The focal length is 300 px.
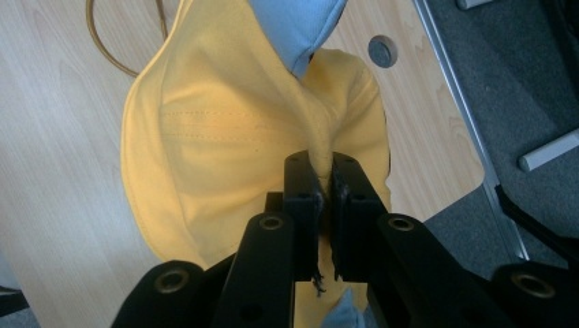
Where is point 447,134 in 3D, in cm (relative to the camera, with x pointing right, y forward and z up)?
(24.4, 45.6, 4.5)

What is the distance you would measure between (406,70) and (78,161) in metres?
0.446

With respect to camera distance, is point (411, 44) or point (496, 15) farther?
point (496, 15)

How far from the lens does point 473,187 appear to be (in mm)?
462

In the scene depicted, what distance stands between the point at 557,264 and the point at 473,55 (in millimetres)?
974

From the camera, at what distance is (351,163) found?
0.337 feet

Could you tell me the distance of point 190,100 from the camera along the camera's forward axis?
0.150 m

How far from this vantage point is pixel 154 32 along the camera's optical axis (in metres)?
0.353

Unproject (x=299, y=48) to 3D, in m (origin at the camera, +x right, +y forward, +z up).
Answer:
(0.003, 0.094, 0.036)

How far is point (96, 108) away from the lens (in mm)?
331

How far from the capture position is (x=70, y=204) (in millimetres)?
318

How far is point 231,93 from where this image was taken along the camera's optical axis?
0.449 feet

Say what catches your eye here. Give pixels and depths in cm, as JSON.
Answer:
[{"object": "hat", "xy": [205, 137], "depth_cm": 14.7}]

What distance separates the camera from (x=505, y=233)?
122.6 cm

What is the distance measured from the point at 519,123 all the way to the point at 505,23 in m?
0.451

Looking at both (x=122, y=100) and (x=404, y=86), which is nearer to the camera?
(x=122, y=100)

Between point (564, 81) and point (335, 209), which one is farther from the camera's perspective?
point (564, 81)
